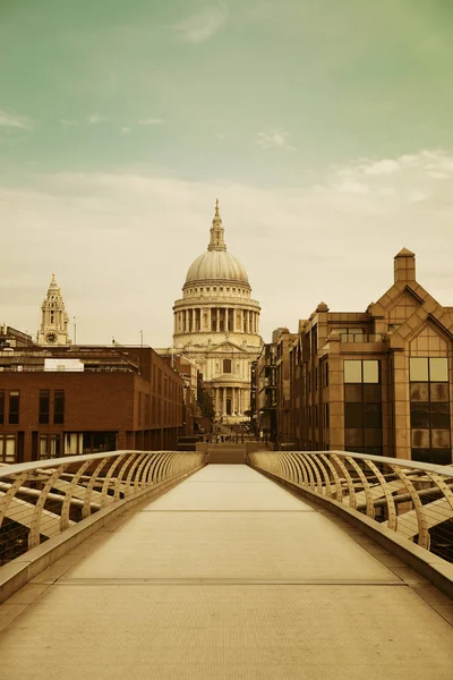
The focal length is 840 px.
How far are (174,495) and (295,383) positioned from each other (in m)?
51.1

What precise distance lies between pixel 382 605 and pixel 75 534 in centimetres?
491

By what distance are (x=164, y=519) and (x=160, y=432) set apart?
62489 mm

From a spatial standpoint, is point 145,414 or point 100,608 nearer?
point 100,608

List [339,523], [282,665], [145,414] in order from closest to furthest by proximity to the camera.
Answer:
[282,665], [339,523], [145,414]

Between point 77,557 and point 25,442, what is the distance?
45809 mm

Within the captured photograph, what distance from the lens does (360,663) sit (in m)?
6.06

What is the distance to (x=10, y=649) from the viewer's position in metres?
6.34

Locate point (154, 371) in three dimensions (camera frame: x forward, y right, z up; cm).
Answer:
(6988, -598, -259)

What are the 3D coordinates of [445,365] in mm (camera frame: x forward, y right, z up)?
(47344, 12343, -1435)

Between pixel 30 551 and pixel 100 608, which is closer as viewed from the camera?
pixel 100 608

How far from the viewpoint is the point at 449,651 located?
6324mm

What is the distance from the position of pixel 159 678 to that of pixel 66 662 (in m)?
0.78

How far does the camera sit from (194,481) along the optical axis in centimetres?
3148

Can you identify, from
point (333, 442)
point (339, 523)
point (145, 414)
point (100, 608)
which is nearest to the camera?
point (100, 608)

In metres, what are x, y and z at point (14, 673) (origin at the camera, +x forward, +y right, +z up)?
(5.82, -1.47, -2.31)

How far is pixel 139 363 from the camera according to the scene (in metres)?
66.2

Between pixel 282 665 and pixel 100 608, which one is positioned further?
pixel 100 608

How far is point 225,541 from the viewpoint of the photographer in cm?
1215

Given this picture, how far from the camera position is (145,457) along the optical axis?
22.9 metres

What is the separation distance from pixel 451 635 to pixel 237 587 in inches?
100

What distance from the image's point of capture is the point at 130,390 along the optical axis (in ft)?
178

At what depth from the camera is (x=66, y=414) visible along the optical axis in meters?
54.3
